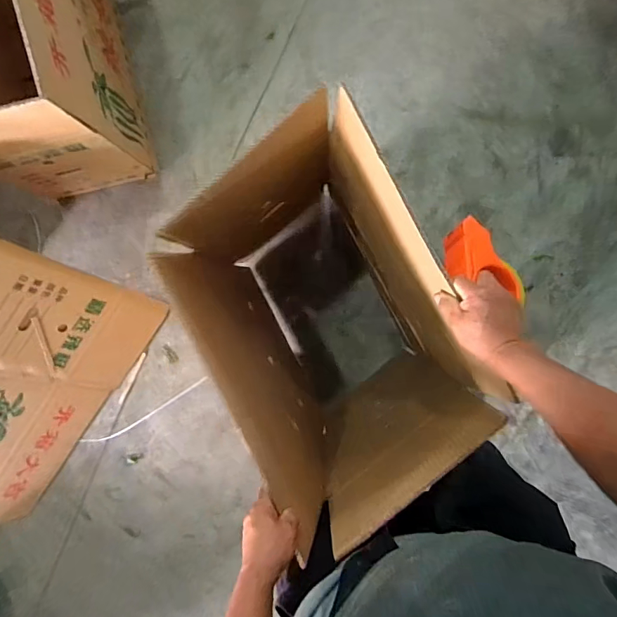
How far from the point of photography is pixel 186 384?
137.0 cm

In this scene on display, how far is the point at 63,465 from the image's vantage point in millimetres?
1391

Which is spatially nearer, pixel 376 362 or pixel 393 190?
pixel 393 190

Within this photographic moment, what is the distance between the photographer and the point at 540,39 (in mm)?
1268

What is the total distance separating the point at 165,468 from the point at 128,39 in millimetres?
1335

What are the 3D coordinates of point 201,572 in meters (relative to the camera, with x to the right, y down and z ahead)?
(-0.357, 0.878, 1.443)

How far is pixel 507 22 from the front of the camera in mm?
1288

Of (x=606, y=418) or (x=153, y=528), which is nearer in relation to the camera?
(x=606, y=418)

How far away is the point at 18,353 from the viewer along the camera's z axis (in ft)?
3.54

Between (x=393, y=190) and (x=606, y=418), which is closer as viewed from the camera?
(x=606, y=418)

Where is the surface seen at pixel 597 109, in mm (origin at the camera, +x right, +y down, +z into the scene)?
(858, -589, 1287)

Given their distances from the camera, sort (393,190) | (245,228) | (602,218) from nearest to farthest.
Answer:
(393,190) < (245,228) < (602,218)

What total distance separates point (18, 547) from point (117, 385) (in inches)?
28.65

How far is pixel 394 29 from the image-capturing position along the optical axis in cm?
130.2

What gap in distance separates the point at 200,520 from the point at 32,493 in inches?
20.67

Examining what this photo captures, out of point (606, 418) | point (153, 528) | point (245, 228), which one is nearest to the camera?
point (606, 418)

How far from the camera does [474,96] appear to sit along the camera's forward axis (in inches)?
51.21

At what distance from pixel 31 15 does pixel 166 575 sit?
61.58 inches

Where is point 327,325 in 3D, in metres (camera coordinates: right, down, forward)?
(0.059, 0.052, 1.367)

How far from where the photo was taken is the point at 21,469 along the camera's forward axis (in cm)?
127.5

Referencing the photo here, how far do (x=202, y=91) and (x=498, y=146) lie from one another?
0.90 metres

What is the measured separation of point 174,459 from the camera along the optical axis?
1.40 m

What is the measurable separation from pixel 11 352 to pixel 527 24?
5.470 ft
